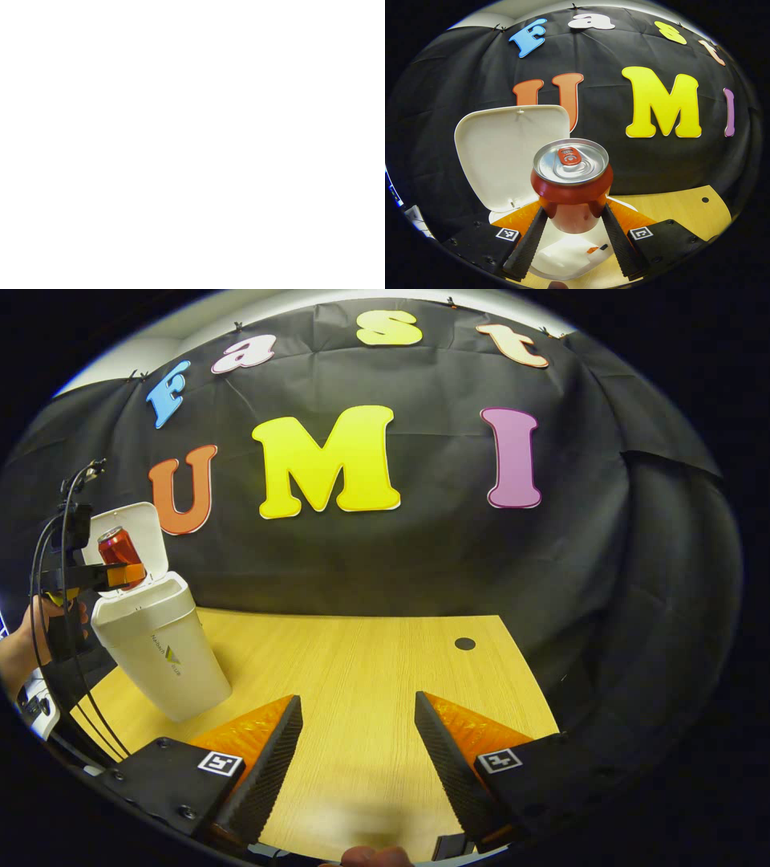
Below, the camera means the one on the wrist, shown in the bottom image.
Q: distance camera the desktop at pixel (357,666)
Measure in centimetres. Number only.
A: 55
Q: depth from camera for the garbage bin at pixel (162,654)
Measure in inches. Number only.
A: 12
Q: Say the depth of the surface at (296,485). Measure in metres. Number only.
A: 0.56
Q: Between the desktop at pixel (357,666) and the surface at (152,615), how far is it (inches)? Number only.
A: 17
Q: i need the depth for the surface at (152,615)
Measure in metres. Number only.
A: 0.28
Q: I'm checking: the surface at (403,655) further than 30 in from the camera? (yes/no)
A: No.
